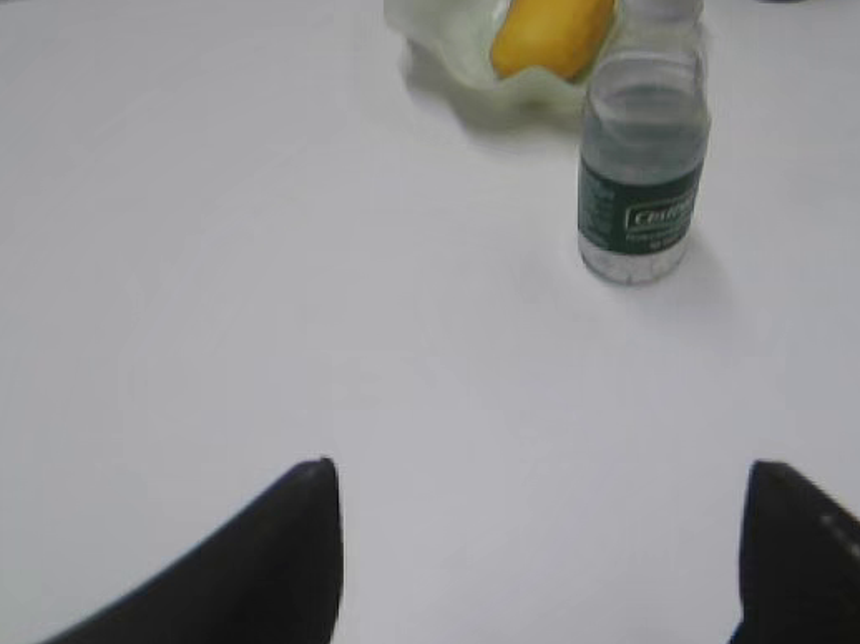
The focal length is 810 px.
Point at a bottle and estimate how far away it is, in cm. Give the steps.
Location: (645, 131)
Opposite edges: (585, 105), (709, 117)
Apparent size = √((709 − 585)² + (117 − 105)²) = 125 px
True size ≈ 5.5 cm
Distance = focal length × true size / apparent size = 810 × 5.5 / 125 = 35.6 cm
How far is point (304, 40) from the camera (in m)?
0.568
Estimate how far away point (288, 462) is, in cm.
37.4
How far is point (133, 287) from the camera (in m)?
0.437
